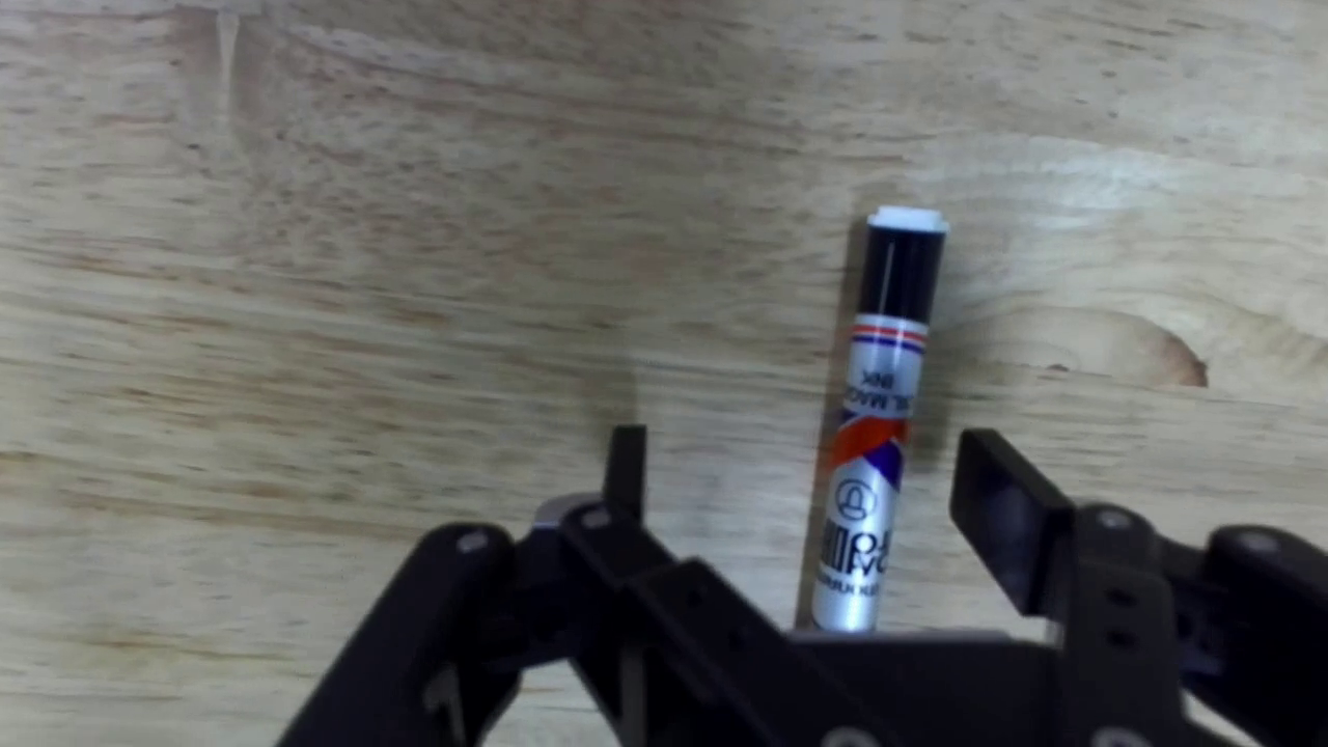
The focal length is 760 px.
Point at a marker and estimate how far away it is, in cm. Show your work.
Position in the image: (906, 229)
Edge pixels: (840, 414), (908, 424)
Size in pixels = sqrt((908 - 840)^2 + (424 - 414)^2) = 69 px
True size ≈ 1.4 cm
Distance from the camera = focal length * true size / size in pixels = 760 * 1.4 / 69 = 15.4 cm
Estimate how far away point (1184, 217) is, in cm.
17.2
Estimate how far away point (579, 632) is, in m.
0.119
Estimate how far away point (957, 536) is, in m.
0.188
